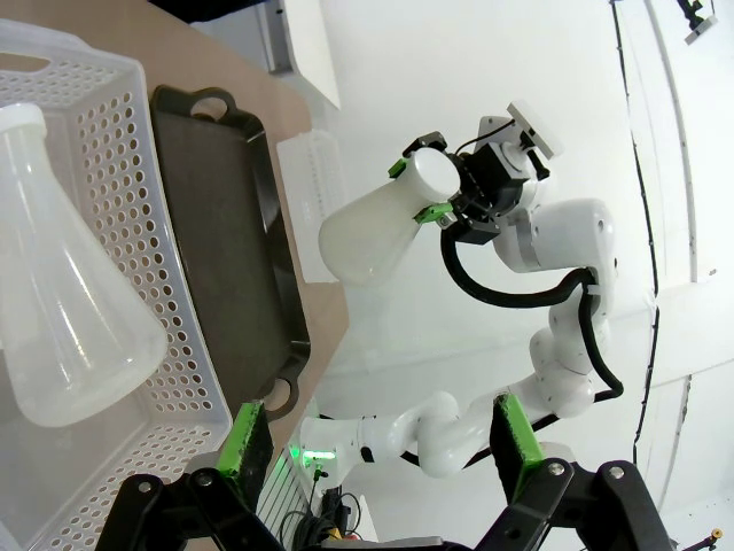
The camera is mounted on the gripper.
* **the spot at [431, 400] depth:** 1.075 m
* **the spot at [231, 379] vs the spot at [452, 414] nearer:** the spot at [231, 379]
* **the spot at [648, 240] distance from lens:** 1.574 m
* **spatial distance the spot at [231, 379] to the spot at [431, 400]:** 0.739 m
